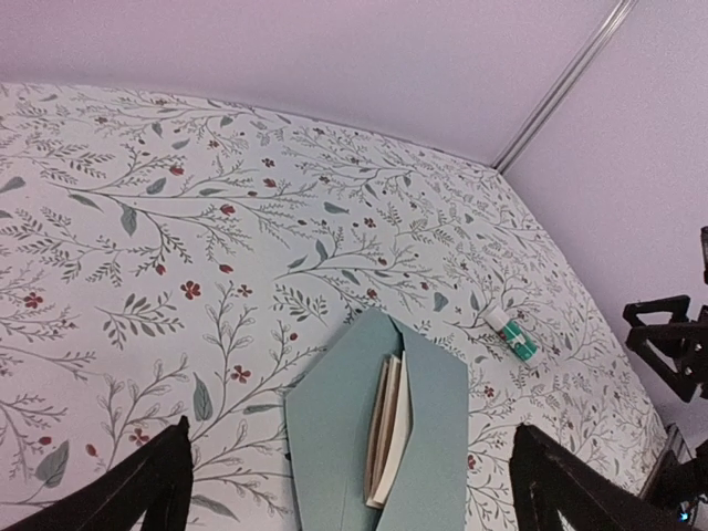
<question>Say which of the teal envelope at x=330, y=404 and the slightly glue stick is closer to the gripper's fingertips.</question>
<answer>The teal envelope.</answer>
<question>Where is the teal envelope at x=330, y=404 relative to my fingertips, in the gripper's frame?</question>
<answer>Left 1.6 cm, down 12.8 cm, forward 13.6 cm.</answer>
